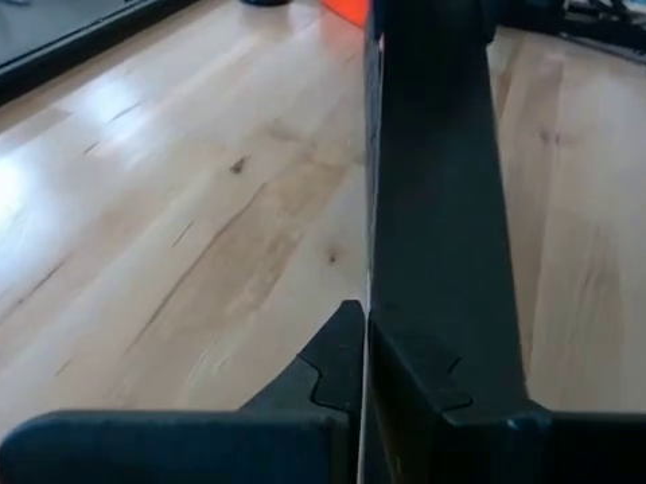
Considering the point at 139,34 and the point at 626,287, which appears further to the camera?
the point at 139,34

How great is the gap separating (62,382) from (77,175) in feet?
0.491

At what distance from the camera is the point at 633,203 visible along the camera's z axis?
296mm

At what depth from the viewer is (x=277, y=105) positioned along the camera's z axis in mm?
357

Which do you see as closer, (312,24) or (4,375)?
(4,375)

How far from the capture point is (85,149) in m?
0.303

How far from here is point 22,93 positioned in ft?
1.143

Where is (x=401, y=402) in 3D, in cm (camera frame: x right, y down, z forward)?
(1.3, 2.7, 7.3)

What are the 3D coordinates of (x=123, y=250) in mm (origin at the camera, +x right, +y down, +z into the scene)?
(-112, 5, 243)

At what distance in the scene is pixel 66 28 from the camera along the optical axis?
39.6 cm

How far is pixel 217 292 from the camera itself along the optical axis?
0.227 meters

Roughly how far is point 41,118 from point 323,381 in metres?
0.358

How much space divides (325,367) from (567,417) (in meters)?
0.040

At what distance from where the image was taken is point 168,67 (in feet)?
1.291

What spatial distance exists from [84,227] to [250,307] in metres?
0.115

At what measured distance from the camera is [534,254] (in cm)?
25.8

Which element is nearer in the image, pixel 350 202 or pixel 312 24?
pixel 350 202
